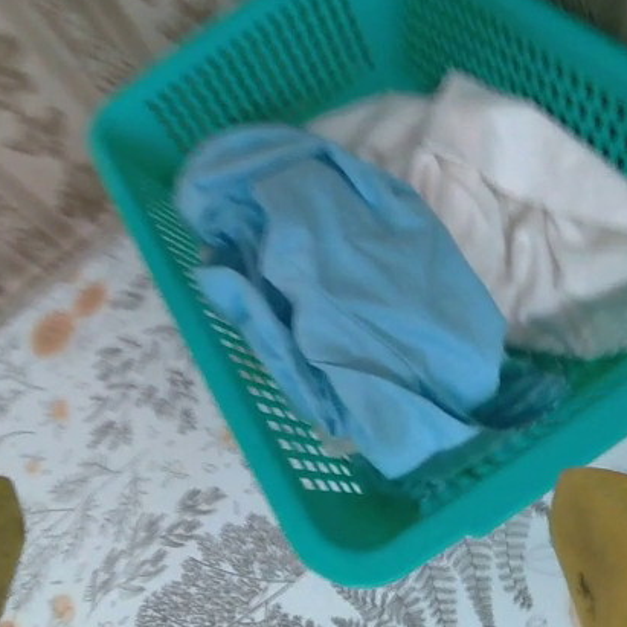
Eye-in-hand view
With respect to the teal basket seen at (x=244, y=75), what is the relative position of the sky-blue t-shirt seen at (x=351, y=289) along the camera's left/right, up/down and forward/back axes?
right 58 millimetres; down 152 millimetres; back 167 millimetres
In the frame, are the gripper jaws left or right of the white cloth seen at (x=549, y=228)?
left
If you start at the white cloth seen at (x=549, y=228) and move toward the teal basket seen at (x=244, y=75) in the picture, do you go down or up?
up
